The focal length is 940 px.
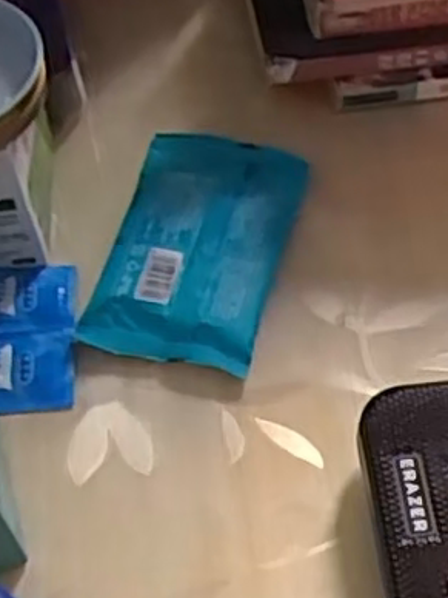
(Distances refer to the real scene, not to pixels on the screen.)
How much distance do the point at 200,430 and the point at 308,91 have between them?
0.20 metres

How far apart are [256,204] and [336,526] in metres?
0.17

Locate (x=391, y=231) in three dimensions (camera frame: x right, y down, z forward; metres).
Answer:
(0.083, -0.033, 0.466)

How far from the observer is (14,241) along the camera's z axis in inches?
17.52

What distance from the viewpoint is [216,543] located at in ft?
1.21

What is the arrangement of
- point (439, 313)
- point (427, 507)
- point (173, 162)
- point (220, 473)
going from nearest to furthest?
point (427, 507) → point (220, 473) → point (439, 313) → point (173, 162)

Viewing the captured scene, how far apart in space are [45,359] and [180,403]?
6.4 centimetres

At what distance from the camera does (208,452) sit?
39.5 centimetres

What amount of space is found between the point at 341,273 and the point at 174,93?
0.498 ft

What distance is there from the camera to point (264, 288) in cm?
43.1

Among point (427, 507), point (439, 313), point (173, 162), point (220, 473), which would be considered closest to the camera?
point (427, 507)

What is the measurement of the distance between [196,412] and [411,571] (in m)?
0.12

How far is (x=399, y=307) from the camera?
0.43 meters

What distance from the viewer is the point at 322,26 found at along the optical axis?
49.6 cm

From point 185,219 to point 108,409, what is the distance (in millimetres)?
100

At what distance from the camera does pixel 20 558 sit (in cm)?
36.3

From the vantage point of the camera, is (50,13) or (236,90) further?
(236,90)

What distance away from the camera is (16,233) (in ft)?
1.45

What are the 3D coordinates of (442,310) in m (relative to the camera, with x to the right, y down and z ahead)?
(0.101, 0.005, 0.431)

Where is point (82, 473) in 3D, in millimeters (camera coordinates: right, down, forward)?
(-59, 73, 393)

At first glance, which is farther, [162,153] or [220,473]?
[162,153]

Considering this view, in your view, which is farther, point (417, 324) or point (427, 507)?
point (417, 324)

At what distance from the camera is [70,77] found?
50.8cm
